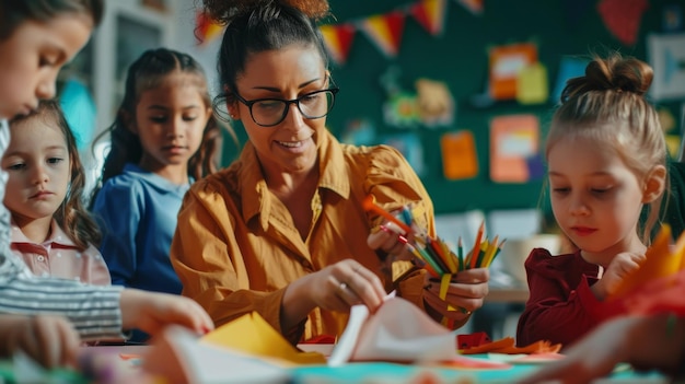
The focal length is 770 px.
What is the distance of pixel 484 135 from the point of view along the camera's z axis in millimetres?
4016

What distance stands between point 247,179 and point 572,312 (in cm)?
59

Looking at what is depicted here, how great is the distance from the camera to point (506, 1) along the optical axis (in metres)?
3.98

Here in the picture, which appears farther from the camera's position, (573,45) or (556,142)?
(573,45)

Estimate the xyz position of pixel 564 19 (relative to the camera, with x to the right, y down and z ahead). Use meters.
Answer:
(1.10, -0.86, 3.85)

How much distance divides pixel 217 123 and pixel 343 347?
4.36ft

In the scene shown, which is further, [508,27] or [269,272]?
[508,27]

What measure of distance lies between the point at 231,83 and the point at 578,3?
9.53 ft

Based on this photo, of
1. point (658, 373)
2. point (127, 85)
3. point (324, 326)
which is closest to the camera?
point (658, 373)

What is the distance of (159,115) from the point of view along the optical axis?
5.87 feet

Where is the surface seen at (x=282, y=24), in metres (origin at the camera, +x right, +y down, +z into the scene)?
(-0.10, -0.28, 1.29)

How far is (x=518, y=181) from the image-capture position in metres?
3.94

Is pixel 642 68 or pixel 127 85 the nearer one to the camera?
pixel 642 68

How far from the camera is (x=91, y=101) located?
3855 millimetres

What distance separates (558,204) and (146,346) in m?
0.59

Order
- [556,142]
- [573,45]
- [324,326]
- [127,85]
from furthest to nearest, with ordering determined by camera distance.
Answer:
[573,45] → [127,85] → [324,326] → [556,142]

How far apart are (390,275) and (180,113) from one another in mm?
764

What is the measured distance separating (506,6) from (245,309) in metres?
3.26

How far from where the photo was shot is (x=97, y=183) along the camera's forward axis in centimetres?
194

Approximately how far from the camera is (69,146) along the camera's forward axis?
136cm

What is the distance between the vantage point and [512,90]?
395 cm

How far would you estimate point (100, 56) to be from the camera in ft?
13.4

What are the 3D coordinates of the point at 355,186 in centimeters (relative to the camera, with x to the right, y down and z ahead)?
(2, -1, 135)
